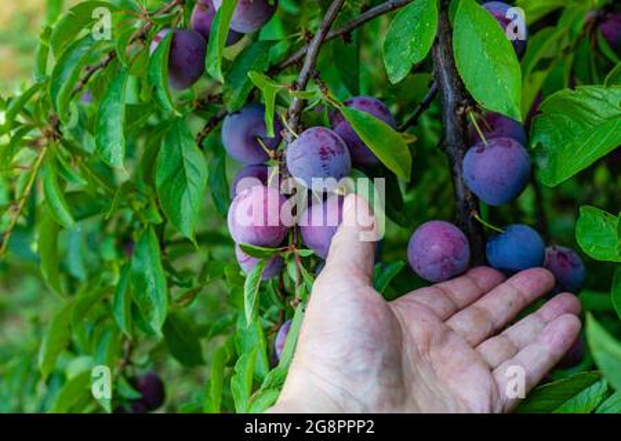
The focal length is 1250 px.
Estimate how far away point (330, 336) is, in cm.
63.2
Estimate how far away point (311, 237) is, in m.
0.668
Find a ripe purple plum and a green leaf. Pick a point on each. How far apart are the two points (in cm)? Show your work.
Ripe purple plum: pixel (352, 135), depth ≈ 69.8 cm
Green leaf: pixel (181, 178), depth ≈ 72.8 cm
Difference in the image plane ≈ 10.1 cm
Depth difference = 72.8 − 69.8 = 3.0 cm
Total distance = √(difference in the image plane² + depth difference²) = √(10.1² + 3.0²) = 10.5 cm
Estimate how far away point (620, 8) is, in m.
0.899
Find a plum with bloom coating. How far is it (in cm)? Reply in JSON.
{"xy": [497, 170], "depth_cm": 70.7}
